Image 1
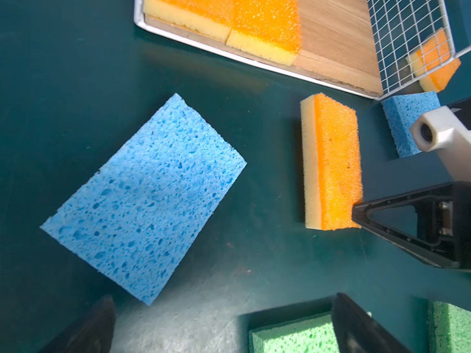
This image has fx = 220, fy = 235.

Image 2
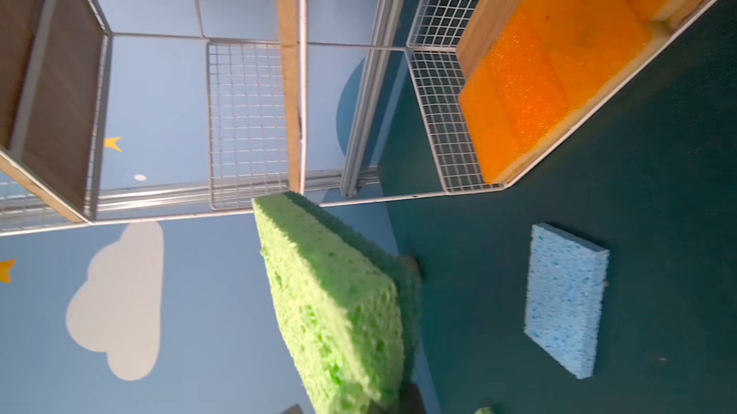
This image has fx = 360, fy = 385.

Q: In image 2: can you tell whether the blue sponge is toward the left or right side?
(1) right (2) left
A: (1)
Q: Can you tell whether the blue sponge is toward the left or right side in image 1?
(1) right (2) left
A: (2)
